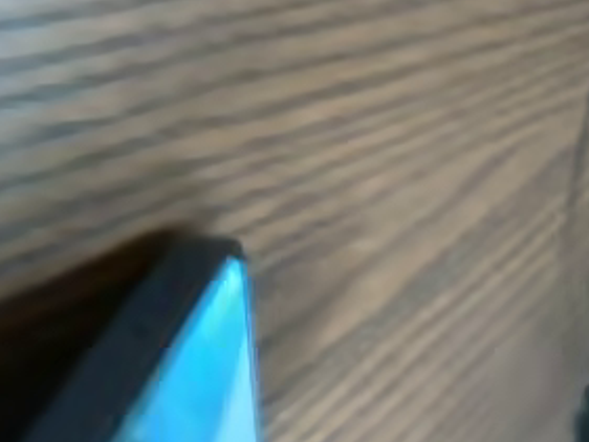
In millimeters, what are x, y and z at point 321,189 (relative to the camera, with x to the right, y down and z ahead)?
(5, -5, 114)

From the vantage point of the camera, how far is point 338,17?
10.4cm

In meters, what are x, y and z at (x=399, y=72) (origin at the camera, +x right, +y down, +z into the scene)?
(0.019, -0.026, 0.118)

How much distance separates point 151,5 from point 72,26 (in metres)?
0.010

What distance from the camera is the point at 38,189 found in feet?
0.268

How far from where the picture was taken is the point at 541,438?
0.768 feet

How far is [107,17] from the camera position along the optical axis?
0.080 metres

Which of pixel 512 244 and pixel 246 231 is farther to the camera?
pixel 512 244

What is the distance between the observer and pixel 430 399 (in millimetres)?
166

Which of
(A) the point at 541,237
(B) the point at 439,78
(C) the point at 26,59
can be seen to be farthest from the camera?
(A) the point at 541,237

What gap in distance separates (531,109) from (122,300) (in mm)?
106

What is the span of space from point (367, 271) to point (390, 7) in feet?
0.162

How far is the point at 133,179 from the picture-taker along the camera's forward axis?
90mm

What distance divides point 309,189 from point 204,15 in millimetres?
35

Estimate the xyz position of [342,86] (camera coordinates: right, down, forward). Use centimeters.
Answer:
(0.8, -2.2, 11.0)

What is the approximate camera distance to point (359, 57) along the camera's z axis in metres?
0.110

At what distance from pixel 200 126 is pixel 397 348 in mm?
76

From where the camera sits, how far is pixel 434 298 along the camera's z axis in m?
0.151

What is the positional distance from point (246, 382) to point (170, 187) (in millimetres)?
29

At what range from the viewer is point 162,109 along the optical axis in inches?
3.51

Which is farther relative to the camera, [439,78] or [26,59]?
[439,78]

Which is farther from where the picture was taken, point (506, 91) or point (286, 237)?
point (506, 91)

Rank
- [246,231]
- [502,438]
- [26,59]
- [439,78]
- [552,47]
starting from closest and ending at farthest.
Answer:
[26,59] < [246,231] < [439,78] < [552,47] < [502,438]
